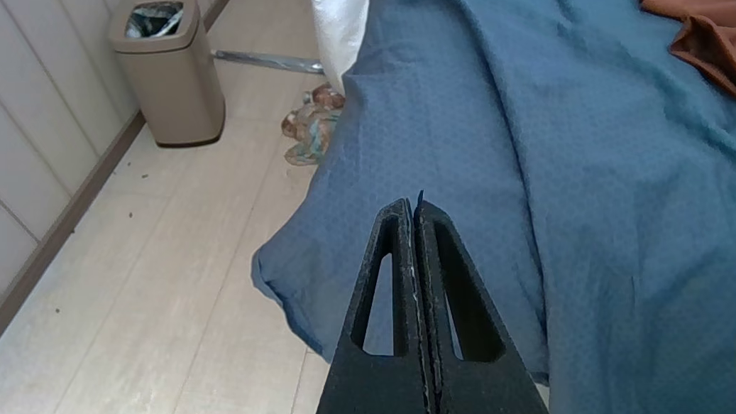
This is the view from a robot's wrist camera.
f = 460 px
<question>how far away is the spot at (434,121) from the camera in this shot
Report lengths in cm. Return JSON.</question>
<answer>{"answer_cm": 35}</answer>
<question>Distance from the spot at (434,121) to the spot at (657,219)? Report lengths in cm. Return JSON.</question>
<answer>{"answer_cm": 17}</answer>
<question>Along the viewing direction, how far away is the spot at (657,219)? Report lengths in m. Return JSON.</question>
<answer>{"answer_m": 0.32}</answer>
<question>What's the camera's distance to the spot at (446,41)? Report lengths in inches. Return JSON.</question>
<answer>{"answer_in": 15}</answer>
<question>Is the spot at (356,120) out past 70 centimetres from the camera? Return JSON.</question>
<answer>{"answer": false}</answer>
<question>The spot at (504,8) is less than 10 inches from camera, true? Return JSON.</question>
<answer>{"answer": false}</answer>
